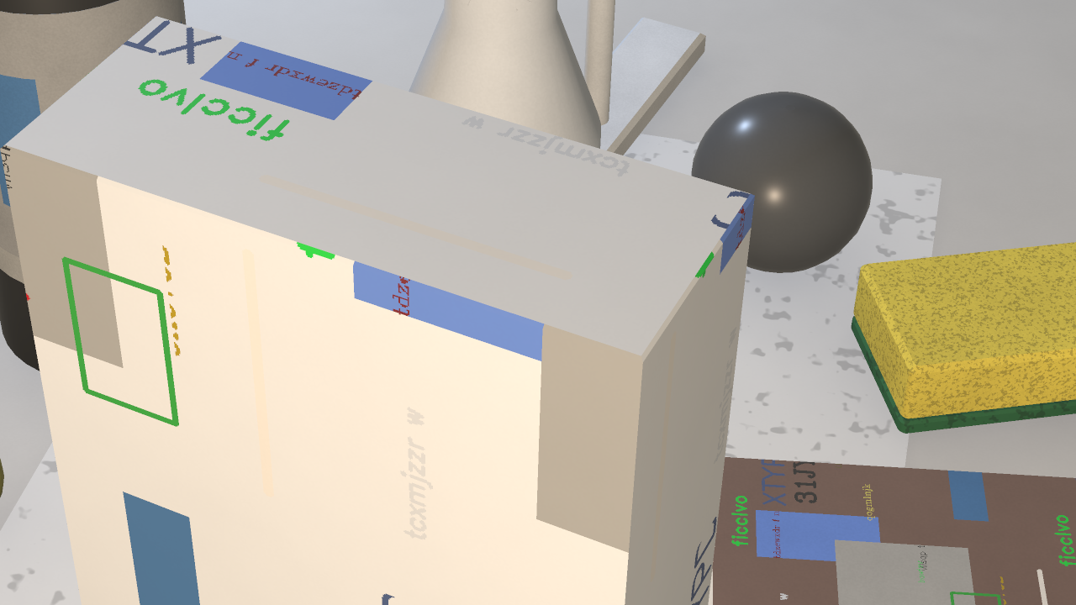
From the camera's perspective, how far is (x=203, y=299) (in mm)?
466

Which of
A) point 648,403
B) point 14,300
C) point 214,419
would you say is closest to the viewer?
point 648,403

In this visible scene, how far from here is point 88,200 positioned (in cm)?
46.4

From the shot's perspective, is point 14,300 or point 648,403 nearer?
point 648,403

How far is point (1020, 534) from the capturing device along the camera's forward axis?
2.067 feet

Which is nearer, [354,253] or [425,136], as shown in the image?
[354,253]

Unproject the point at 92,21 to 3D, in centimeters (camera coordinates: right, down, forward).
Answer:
(-13.6, -8.6, 62.9)

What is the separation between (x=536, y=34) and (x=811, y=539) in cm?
17.7

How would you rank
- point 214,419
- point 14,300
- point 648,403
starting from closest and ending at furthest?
point 648,403 < point 214,419 < point 14,300

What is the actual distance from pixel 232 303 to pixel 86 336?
0.051 metres

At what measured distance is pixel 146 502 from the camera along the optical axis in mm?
523

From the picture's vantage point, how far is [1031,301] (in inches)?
28.27

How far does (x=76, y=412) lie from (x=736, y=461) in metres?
0.226

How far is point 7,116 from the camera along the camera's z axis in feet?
2.134

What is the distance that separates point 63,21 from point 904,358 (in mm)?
295

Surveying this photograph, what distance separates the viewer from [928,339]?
27.61 inches

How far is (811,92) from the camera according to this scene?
869 millimetres

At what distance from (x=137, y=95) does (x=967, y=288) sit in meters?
0.345

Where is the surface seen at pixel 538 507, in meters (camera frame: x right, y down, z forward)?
(0.000, 0.045, 0.457)

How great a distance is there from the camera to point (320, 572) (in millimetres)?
508

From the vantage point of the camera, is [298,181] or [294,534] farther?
[294,534]

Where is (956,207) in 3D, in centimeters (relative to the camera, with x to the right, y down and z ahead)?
(16.4, -3.7, 81.0)

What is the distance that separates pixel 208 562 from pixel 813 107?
1.032 feet
